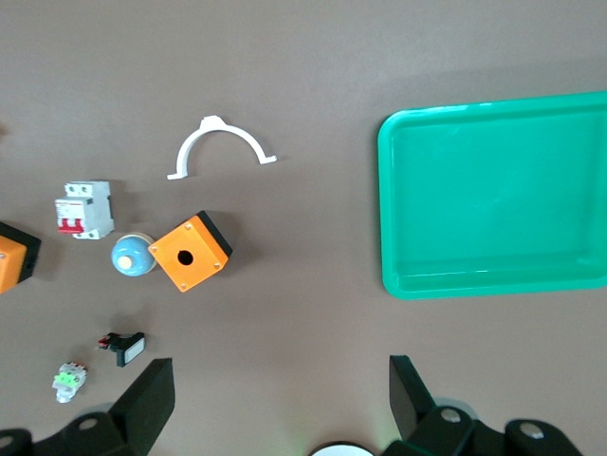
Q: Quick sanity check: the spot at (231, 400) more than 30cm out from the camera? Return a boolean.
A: True
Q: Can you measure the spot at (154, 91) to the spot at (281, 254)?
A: It's about 28.2cm.
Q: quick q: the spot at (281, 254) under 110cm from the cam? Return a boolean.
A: True
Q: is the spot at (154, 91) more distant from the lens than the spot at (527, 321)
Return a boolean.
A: False
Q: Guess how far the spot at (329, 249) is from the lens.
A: 54.2cm or so.
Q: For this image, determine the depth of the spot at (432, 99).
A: 47.6cm, roughly.
